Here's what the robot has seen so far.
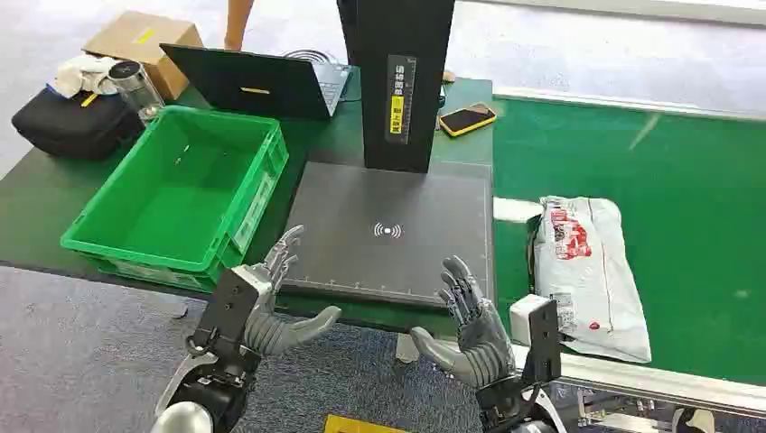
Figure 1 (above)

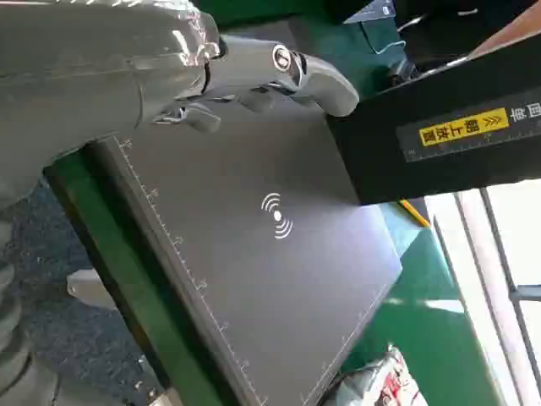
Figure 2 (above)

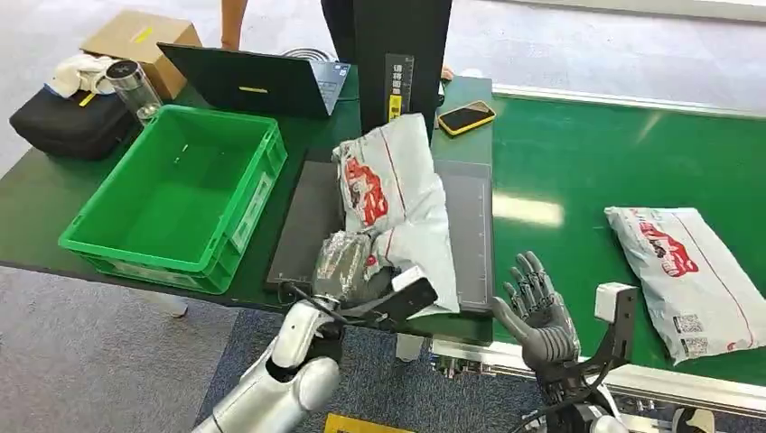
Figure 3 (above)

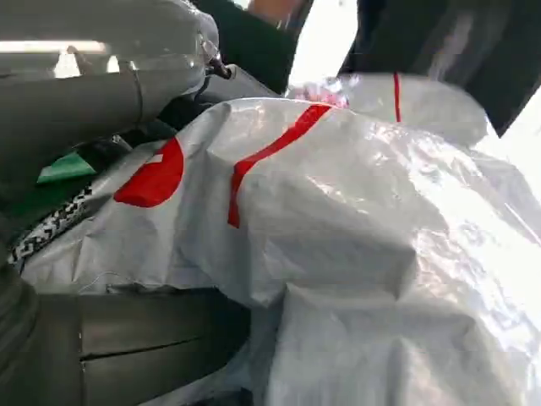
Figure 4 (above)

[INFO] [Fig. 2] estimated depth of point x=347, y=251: 51.7 centimetres
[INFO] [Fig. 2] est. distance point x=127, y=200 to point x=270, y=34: 28.8 centimetres
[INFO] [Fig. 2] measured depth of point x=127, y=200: 31.7 centimetres
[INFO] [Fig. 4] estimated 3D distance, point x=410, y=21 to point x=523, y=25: 9.7 centimetres
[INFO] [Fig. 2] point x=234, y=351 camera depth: 35.6 centimetres
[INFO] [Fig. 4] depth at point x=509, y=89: 32.9 centimetres
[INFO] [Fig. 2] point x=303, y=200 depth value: 47.3 centimetres
